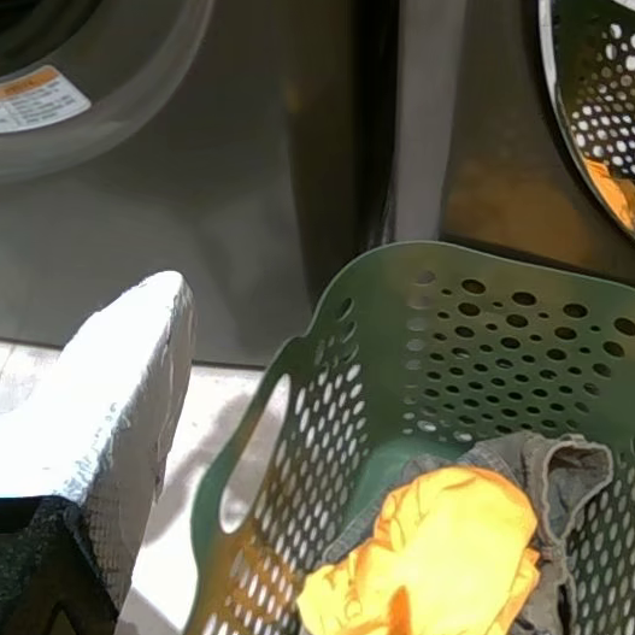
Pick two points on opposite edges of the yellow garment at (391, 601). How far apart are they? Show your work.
Physical size ≈ 17.5 cm
Endpoints: (304, 589), (512, 620)
Size in the image = sqrt((512 - 304)^2 + (620 - 589)^2) = 210 px
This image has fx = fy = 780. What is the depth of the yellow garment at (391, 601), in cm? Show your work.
Depth = focal length * physical size / size in the image = 780 * 17.5 / 210 = 65.0 cm
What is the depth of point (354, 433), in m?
0.76
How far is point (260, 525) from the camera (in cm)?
52.9
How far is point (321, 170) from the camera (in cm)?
61.3
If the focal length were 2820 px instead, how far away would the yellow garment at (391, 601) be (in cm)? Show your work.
Depth = focal length * physical size / size in the image = 2820 * 17.5 / 210 = 235.0 cm
